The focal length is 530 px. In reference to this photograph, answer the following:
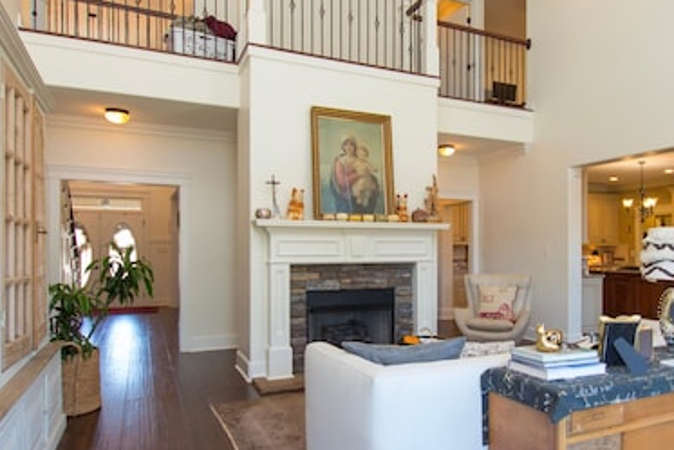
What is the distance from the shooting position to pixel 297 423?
384 cm

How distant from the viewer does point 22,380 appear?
2.87m

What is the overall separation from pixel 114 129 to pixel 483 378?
5.81 m

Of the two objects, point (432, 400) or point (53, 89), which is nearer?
point (432, 400)

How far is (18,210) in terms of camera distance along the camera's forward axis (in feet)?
10.7

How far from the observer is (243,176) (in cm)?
566

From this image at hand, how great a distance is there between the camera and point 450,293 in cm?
902

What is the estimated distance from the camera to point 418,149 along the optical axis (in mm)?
5908

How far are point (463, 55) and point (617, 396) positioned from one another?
6.81 metres

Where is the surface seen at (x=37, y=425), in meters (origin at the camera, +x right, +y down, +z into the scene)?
(-1.59, 1.09, 3.11)

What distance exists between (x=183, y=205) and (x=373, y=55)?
3.12m

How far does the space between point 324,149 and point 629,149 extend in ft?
10.6

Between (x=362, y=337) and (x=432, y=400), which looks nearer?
(x=432, y=400)

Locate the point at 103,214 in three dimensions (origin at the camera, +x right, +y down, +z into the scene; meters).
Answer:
(-4.78, -0.20, 12.08)

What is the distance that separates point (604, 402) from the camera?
175 centimetres

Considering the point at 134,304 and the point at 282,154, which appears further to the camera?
the point at 134,304

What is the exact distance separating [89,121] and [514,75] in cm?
562

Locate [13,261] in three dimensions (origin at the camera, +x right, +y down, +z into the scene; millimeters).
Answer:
(-1668, 198, 3086)

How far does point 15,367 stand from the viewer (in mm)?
3005

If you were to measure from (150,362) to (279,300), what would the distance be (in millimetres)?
1917

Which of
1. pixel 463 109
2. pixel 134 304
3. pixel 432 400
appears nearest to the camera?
pixel 432 400

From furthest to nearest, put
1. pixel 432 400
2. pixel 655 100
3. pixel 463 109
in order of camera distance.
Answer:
pixel 463 109 > pixel 655 100 > pixel 432 400

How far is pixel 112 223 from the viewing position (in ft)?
39.7
